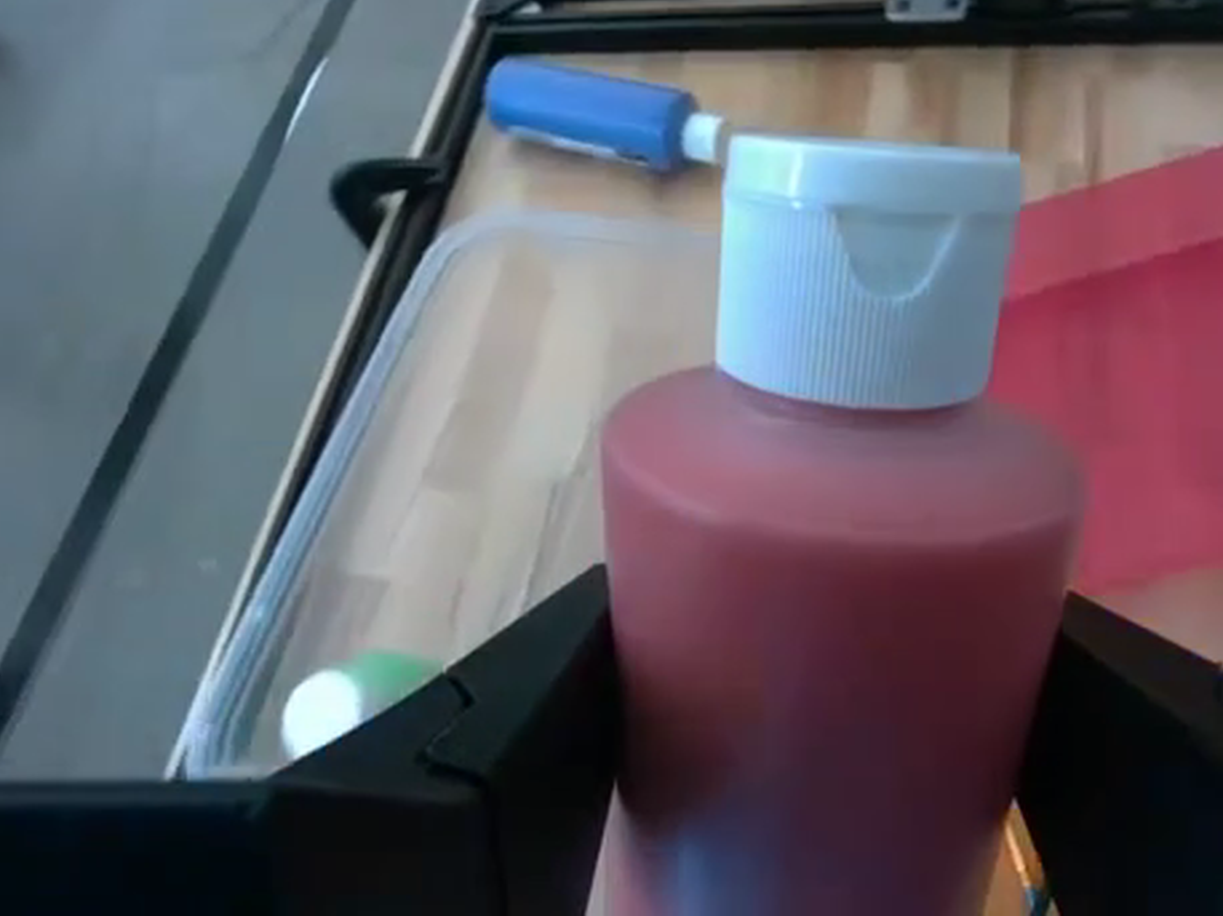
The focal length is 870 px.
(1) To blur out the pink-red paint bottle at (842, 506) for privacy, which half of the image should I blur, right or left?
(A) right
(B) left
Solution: A
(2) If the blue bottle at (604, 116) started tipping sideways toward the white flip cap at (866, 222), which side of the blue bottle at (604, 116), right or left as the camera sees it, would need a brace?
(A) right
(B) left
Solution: A
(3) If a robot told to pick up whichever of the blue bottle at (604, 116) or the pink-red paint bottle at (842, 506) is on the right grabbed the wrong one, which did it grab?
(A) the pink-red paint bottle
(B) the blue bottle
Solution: B
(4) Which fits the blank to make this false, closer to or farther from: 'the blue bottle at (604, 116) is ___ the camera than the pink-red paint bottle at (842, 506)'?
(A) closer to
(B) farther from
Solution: A
